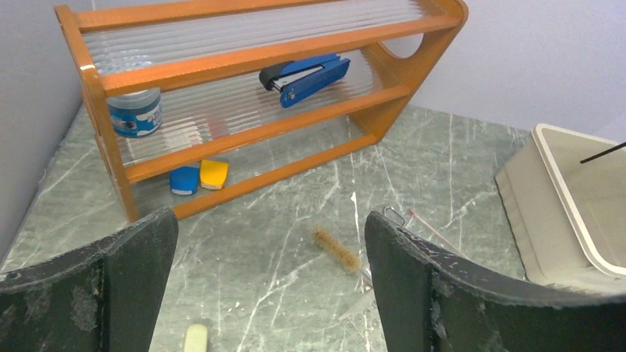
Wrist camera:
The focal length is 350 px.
Which edge should a side-to-side scan start from, right or left, if the jar at pixel (134, 111) is meant to come after the bristle brush at pixel (336, 248)?
Options: left | right
right
Horizontally in the camera view, the space between the bristle brush at pixel (336, 248) and the jar at pixel (134, 111) lies on which side of the bristle brush at pixel (336, 248), left or right?
Options: right | left
left
